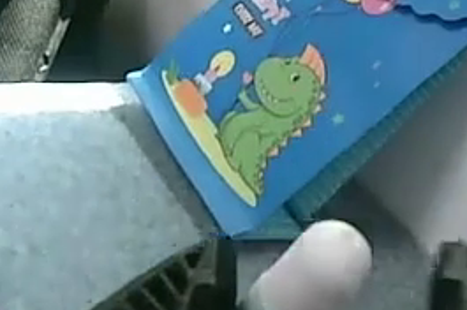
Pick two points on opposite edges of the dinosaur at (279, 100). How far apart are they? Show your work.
Physical size ≈ 9.7 cm
Endpoints: (232, 166), (317, 49)
Size in pixels = √((317 − 232)² + (166 − 49)²) = 145 px
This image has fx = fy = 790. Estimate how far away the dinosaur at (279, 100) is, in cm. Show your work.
Depth = focal length × physical size ÷ size in pixels = 790 × 9.7 ÷ 145 = 52.8 cm
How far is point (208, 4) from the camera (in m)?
0.77
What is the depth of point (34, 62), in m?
0.66
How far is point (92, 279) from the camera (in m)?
0.46
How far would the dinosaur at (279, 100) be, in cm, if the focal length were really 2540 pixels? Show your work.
Depth = focal length × physical size ÷ size in pixels = 2540 × 9.7 ÷ 145 = 169.9 cm
